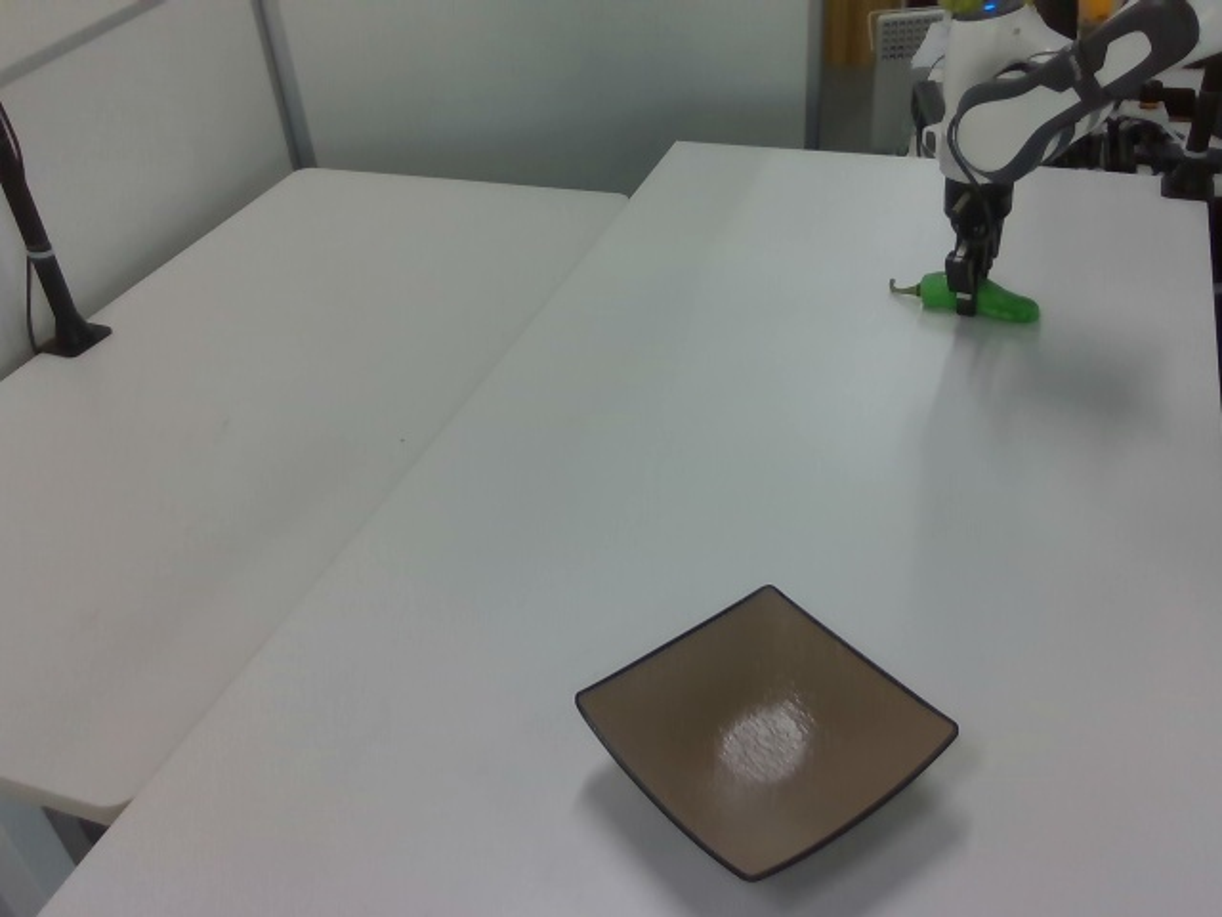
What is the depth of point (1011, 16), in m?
1.182
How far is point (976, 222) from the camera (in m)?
1.322
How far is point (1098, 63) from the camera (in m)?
1.037
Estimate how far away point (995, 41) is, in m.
1.189
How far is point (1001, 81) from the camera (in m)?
1.141
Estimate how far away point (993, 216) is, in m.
1.317
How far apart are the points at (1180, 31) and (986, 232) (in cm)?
39.4
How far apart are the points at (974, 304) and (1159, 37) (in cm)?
44.6
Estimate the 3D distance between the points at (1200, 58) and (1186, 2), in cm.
5.4
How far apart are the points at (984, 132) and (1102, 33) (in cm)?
14.0
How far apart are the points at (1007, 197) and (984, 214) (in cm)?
3.1
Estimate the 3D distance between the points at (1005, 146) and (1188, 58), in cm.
17.5
